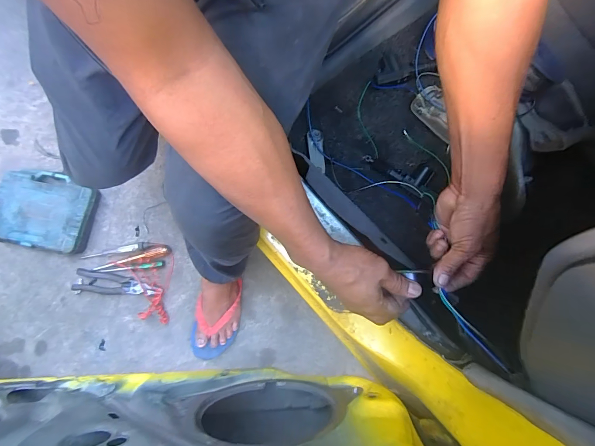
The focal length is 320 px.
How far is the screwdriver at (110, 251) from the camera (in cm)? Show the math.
Edges: (81, 258), (139, 246)
Physical size across the view ≈ 14.8 cm
Size in the image = √((139 - 81)² + (258 - 246)²) = 59 px
Depth = focal length × physical size / size in the image = 320 × 14.8 / 59 = 80.3 cm
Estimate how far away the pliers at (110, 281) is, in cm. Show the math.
Edges: (76, 281), (159, 288)
Physical size across the view ≈ 20.6 cm
Size in the image = √((159 - 76)² + (288 - 281)²) = 83 px
Depth = focal length × physical size / size in the image = 320 × 20.6 / 83 = 79.4 cm
